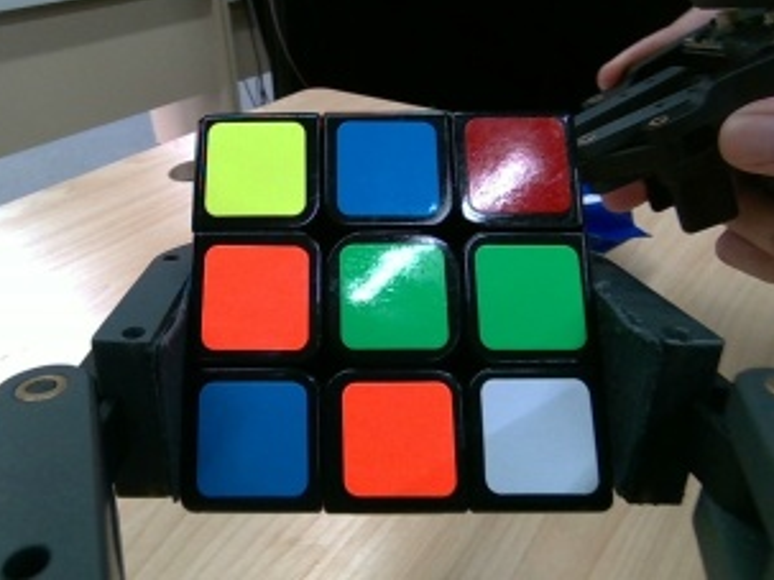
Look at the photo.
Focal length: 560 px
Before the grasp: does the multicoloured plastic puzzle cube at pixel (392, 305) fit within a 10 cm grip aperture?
yes
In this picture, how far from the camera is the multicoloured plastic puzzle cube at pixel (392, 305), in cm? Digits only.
8.7
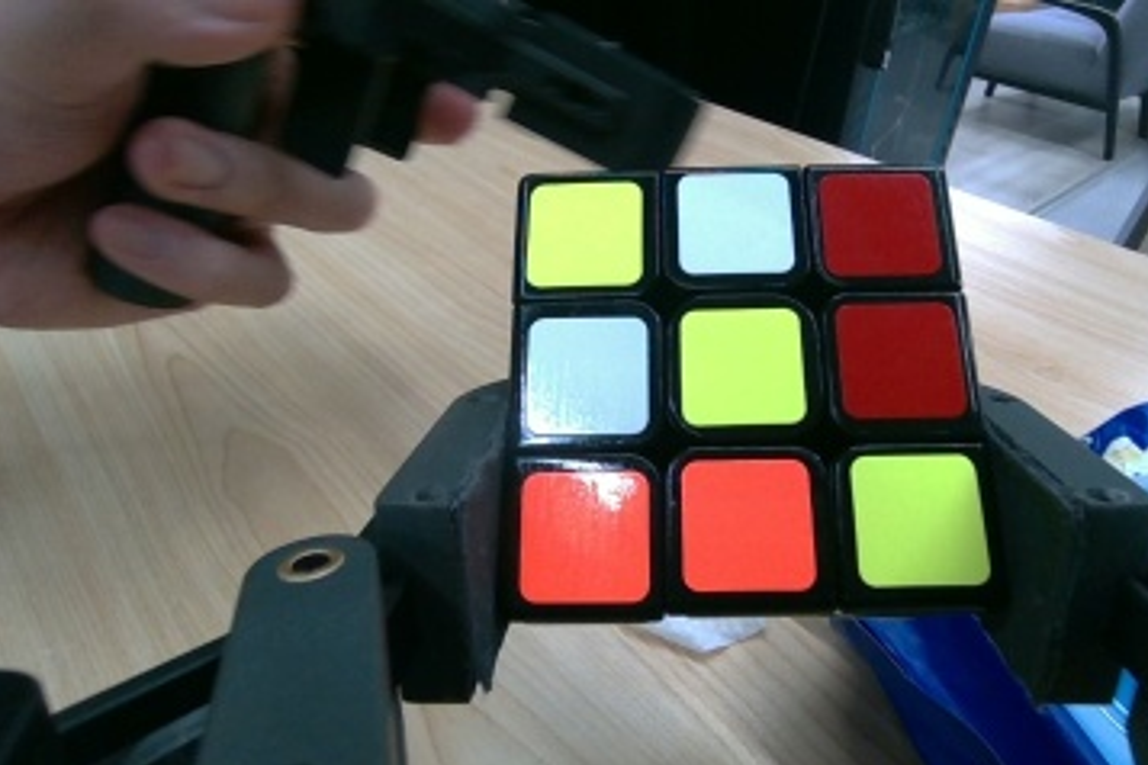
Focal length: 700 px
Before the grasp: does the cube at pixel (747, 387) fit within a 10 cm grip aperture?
yes
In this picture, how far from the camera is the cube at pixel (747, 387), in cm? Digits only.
8.4
